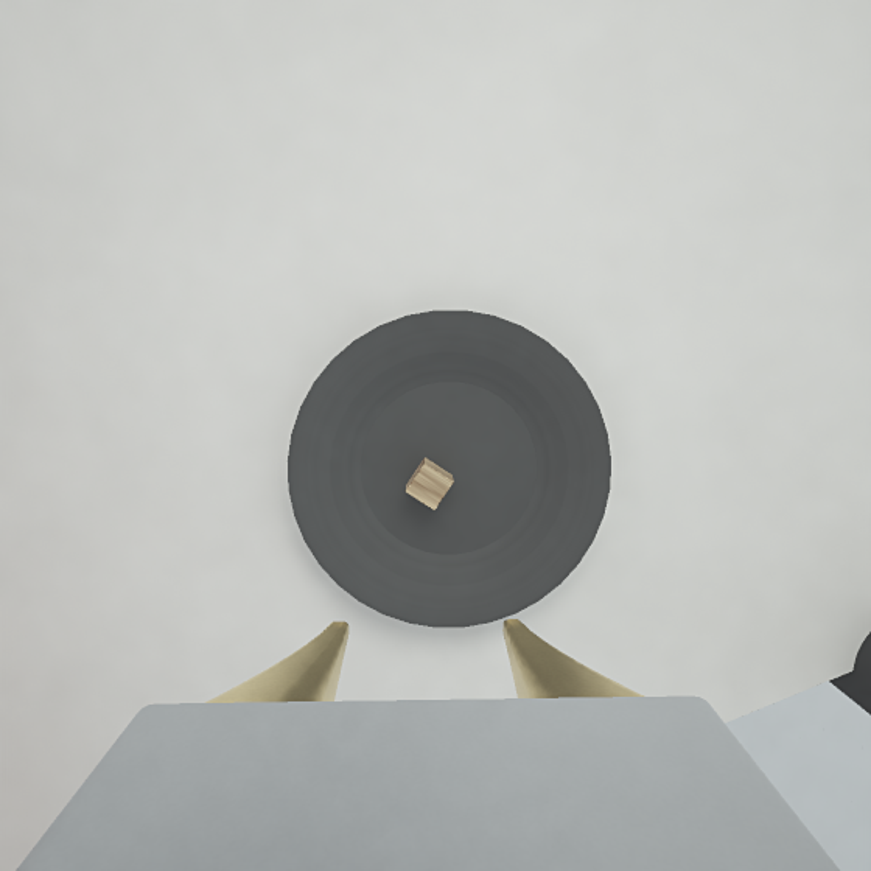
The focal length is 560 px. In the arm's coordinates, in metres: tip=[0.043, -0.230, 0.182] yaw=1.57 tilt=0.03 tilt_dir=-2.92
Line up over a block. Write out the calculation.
Block: at (430, 484)
Where the gripper would land: (427, 495)
Offset right in the image ≈ 0.002 m
Offset up in the image ≈ 0.007 m
Image right, in the arm's axes = (cos(yaw), sin(yaw)) = (cos(1.57), sin(1.57)) = (0.001, 1.000)
Image up, in the arm's axes = (-sin(yaw), cos(yaw)) = (-1.000, 0.001)
Move = offset right × image right + offset up × image up = 0.002 × (0.001, 1.000) + 0.007 × (-1.000, 0.001) = (-0.007, 0.002) m
Target = tip + move = (0.043, -0.230) + (-0.007, 0.002) = (0.036, -0.228) m
Distance to move = √((-0.007)² + 0.002²) = 0.007 m
Lined up already (within 0.02 m)? 0.007 < 0.02, so yes
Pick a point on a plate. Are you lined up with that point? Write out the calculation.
Plate: at (475, 431)
Where the gripper would land: (427, 495)
Offset right in the image ≈ 0.030 m
Offset up in the image ≈ 0.035 m
Image right, in the arm's axes = (cos(yaw), sin(yaw)) = (cos(1.57), sin(1.57)) = (0.001, 1.000)
Image up, in the arm's axes = (-sin(yaw), cos(yaw)) = (-1.000, 0.001)
Move = offset right × image right + offset up × image up = 0.030 × (0.001, 1.000) + 0.035 × (-1.000, 0.001) = (-0.035, 0.030) m
Target = tip + move = (0.043, -0.230) + (-0.035, 0.030) = (0.008, -0.200) m
Distance to move = √((-0.035)² + 0.030²) = 0.046 m
Lined up (within 0.02 m)? 0.046 ≥ 0.02, so no
